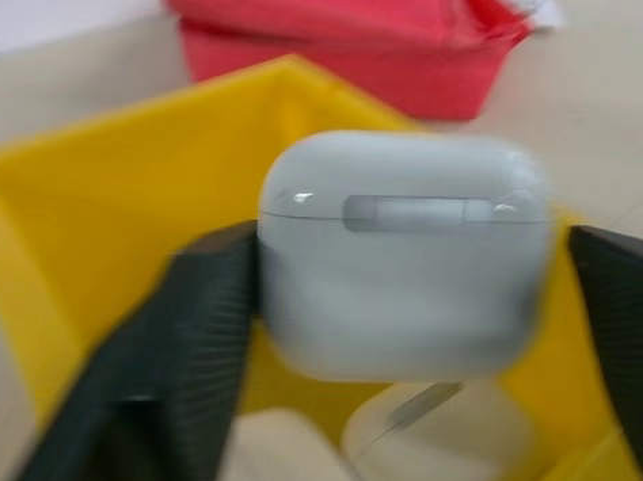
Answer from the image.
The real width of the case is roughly 5 cm.
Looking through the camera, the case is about 9 cm away.
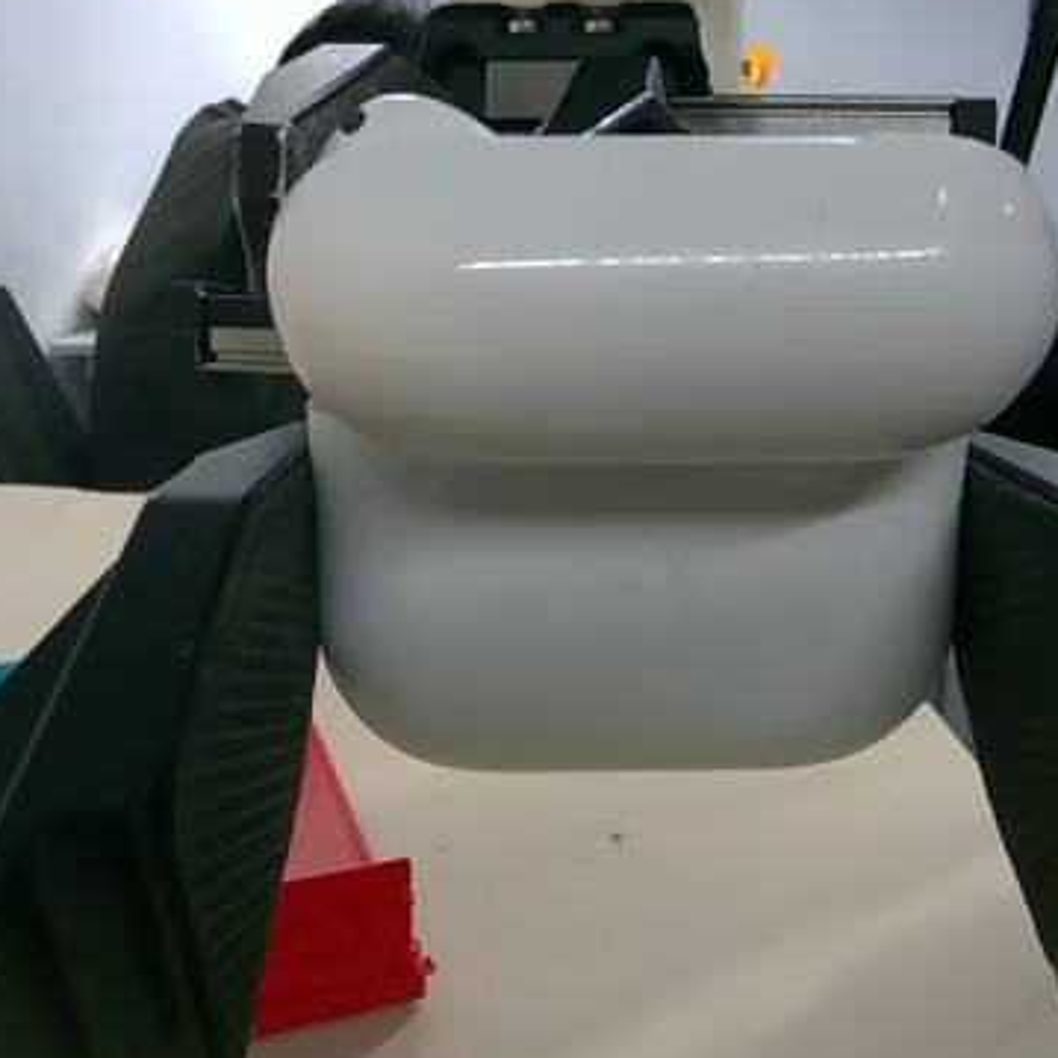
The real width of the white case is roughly 5 cm.
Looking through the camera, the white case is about 8 cm away.
